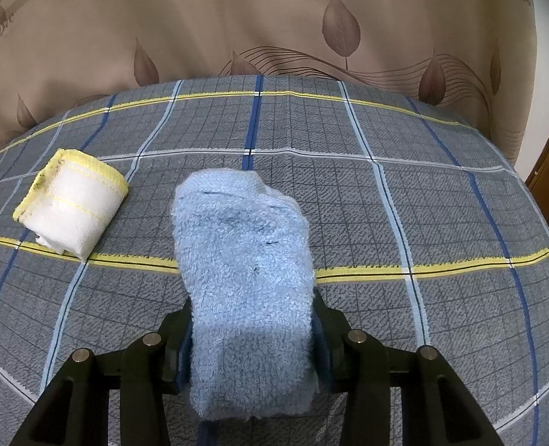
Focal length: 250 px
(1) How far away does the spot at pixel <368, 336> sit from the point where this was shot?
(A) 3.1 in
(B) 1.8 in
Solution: (A)
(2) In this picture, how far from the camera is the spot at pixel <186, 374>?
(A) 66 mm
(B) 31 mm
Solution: (A)
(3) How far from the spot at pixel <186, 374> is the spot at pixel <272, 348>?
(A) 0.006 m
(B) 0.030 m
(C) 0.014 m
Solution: (B)
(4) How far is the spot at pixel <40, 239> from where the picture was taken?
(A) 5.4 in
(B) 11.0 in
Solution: (A)
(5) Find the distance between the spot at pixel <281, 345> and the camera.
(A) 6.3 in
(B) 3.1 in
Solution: (B)
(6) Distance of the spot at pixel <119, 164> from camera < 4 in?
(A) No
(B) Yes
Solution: (A)
